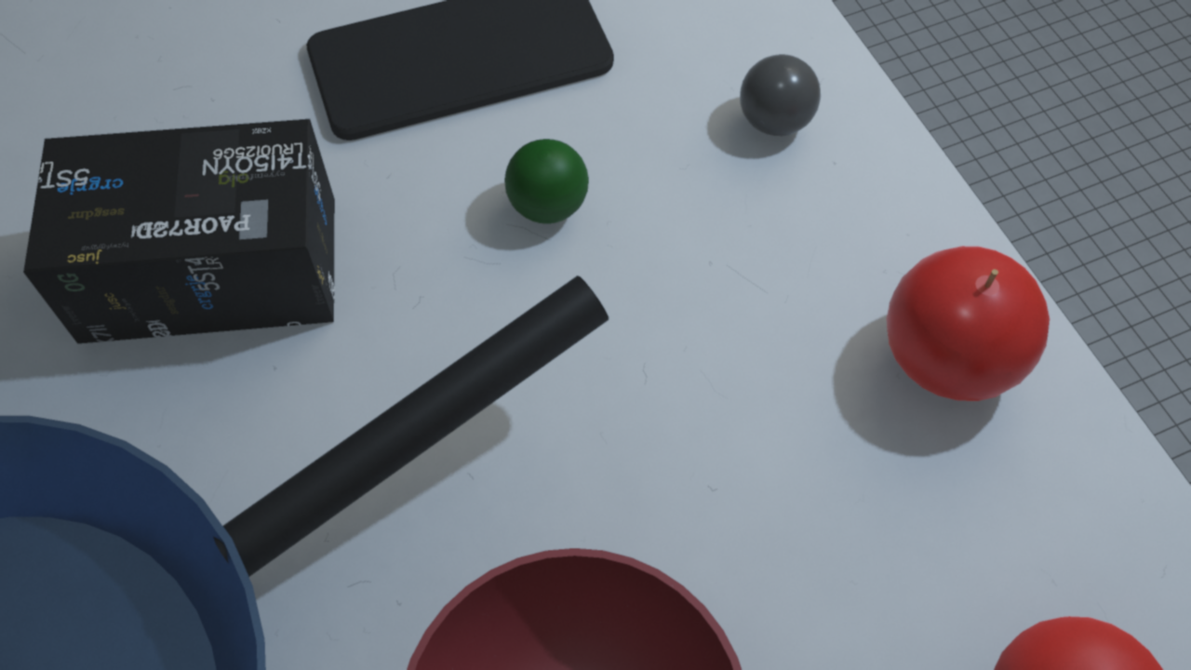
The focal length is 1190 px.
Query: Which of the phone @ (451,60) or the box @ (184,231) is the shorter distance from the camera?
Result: From the camera's viewpoint, the closer of the phone @ (451,60) and the box @ (184,231) is the box.
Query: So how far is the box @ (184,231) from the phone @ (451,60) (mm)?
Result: Between the box @ (184,231) and the phone @ (451,60), the distance is 182 mm.
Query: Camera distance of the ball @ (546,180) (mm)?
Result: From where the picture was taken, the ball @ (546,180) is about 541 mm away.
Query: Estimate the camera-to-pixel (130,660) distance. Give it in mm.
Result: Pixel (130,660) lies at roughly 464 mm from the camera.
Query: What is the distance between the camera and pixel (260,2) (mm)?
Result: Seen from the camera, pixel (260,2) lies at a depth of 643 mm.
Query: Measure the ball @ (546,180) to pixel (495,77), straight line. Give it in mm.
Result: The ball @ (546,180) and pixel (495,77) are 95 mm apart.
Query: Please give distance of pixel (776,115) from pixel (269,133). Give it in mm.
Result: The 3D distance between pixel (776,115) and pixel (269,133) comes to 237 mm.
